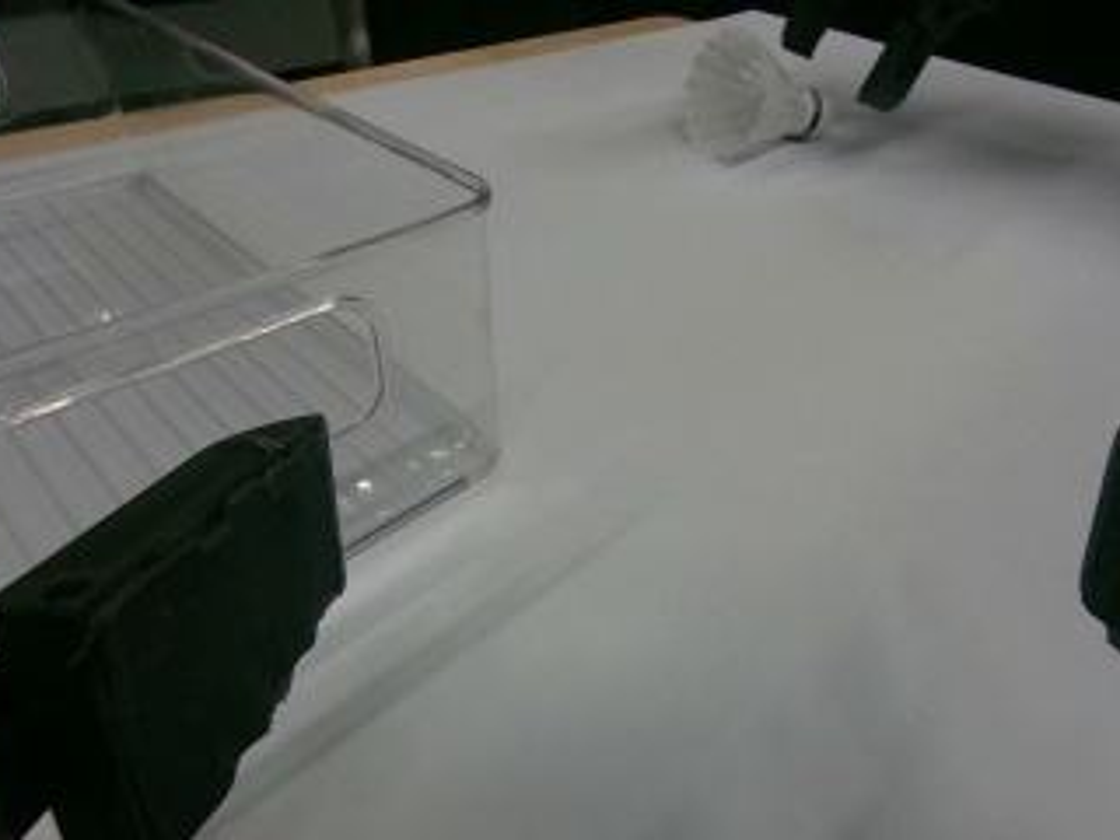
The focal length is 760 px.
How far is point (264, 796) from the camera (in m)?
0.14
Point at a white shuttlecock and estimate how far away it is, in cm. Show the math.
Pixel: (750, 110)
Edge pixels: (694, 64), (778, 138)
Span in pixels = sqrt((778 - 694)^2 + (138 - 64)^2) = 112 px
Physical span ≈ 5.9 cm
Distance = focal length * physical span / span in pixels = 760 * 5.9 / 112 = 40.0 cm
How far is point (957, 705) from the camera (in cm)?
16.4
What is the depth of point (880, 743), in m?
0.16
